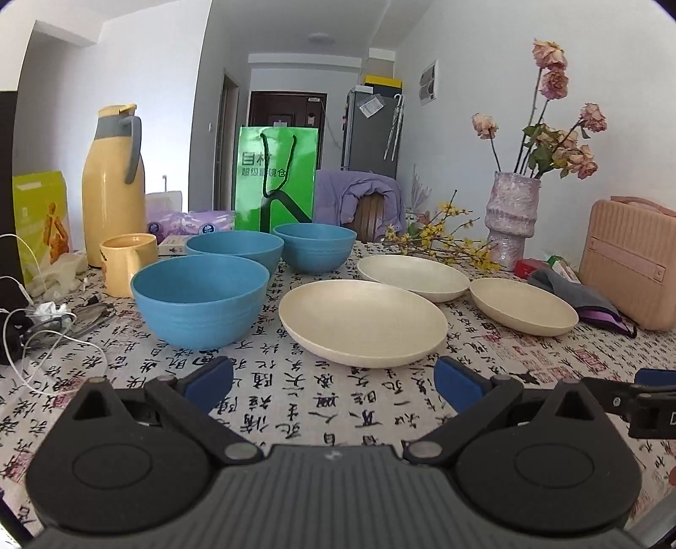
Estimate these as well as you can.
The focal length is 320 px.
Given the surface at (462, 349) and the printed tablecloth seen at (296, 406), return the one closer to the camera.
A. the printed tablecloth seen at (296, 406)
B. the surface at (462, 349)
A

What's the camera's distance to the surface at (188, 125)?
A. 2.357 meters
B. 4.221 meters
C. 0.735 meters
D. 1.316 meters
A

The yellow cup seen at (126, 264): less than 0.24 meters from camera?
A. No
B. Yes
A

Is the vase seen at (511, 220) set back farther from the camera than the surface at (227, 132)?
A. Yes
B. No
B

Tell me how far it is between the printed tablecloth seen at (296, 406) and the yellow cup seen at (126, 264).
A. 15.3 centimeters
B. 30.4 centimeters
B

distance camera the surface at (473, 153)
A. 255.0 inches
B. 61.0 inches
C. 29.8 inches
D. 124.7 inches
B

